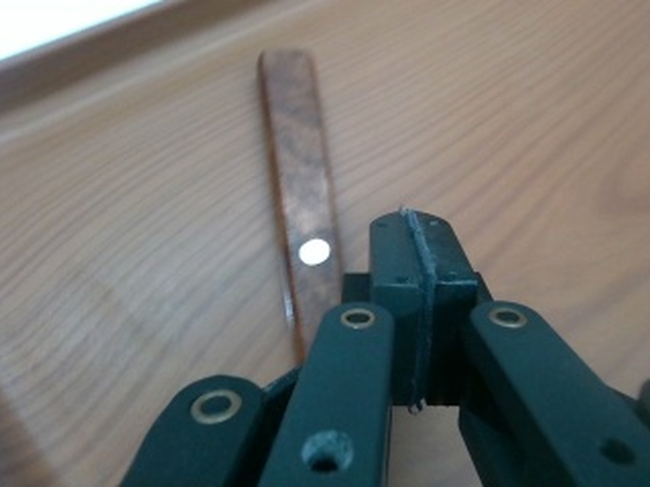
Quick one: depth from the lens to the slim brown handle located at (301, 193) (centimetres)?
About 11.9 centimetres.
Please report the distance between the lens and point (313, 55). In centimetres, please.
Close to 13.6 centimetres.
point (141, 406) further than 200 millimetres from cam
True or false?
false
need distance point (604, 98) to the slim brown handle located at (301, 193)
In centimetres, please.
Estimated: 11.7 centimetres.
